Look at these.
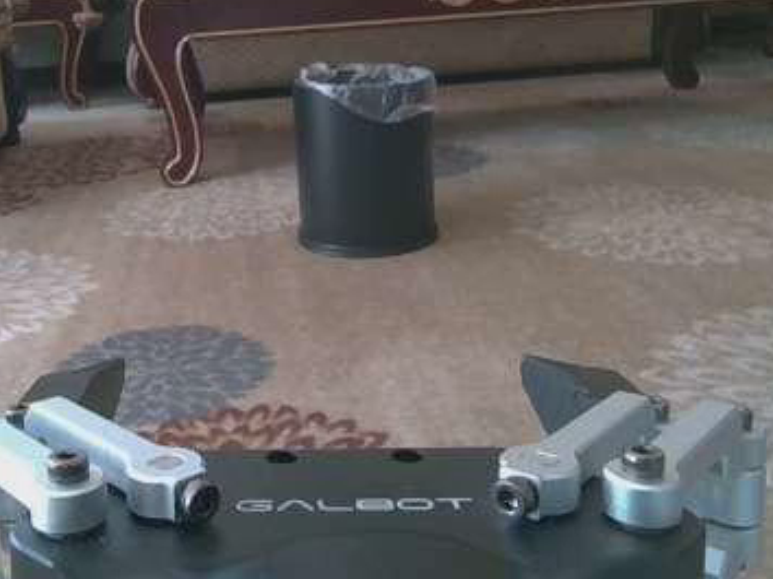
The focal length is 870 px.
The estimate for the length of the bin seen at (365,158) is 0.3m.
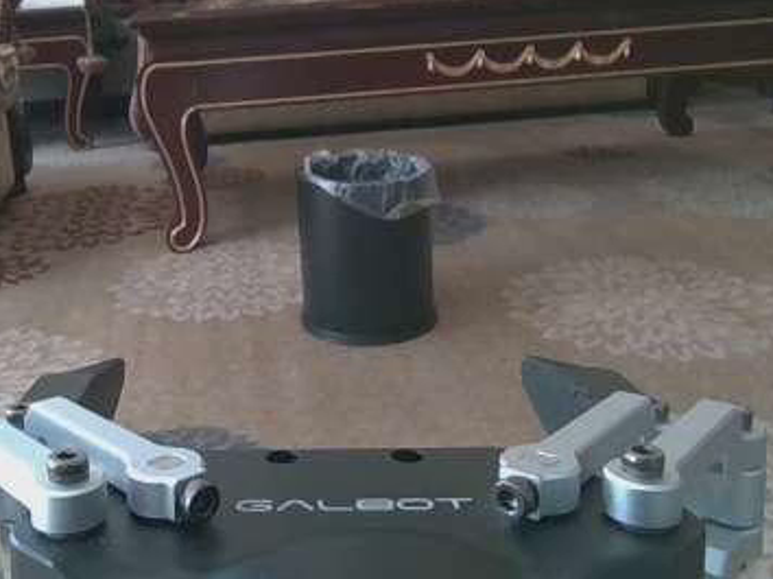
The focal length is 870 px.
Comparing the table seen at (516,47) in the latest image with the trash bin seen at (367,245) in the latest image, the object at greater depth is the table.
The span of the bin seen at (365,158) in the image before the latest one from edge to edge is 0.2m.
